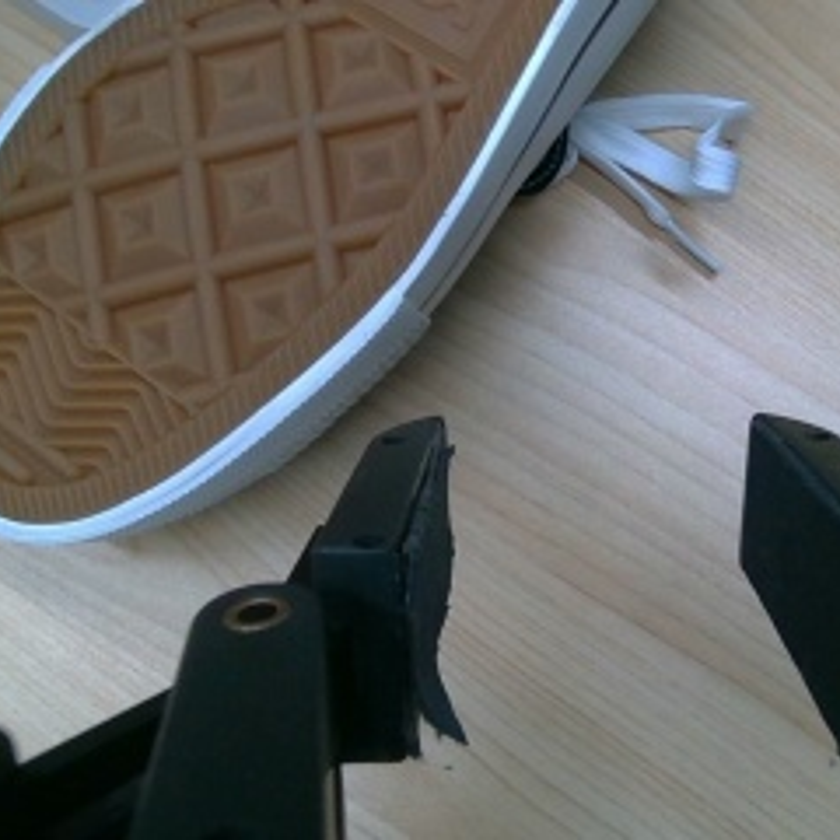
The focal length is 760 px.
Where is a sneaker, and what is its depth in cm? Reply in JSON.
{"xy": [239, 183], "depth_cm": 14.8}
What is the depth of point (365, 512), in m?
0.082
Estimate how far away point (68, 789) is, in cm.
6.2
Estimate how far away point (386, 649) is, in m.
0.075
